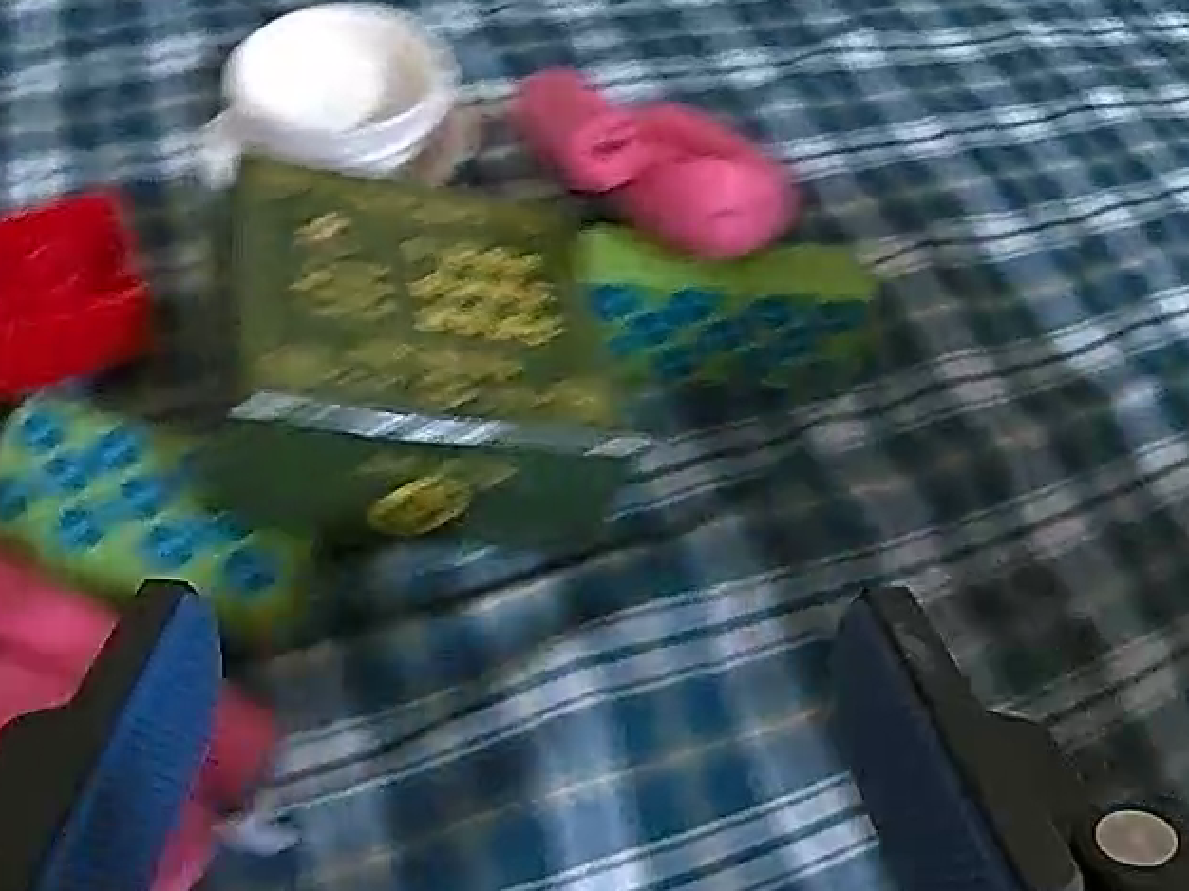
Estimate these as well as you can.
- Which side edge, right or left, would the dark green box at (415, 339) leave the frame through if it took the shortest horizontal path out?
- left
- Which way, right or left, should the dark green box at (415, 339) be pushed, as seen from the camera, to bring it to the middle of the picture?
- right
